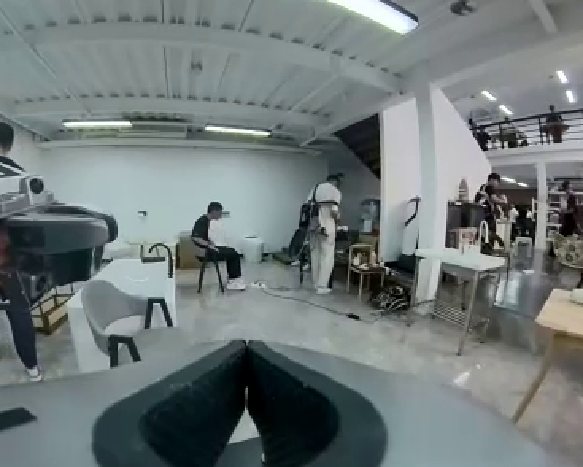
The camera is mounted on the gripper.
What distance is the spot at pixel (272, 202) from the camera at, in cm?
Roughly 548.7 centimetres
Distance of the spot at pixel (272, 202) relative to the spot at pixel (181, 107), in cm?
Roughly 289.5 centimetres
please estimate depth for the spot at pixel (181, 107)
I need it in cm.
Roughly 322.1 centimetres
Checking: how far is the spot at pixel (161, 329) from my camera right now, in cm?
Roughly 128.6 centimetres
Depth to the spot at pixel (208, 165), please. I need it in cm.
Roughly 480.3 centimetres
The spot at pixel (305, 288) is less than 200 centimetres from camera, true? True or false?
False
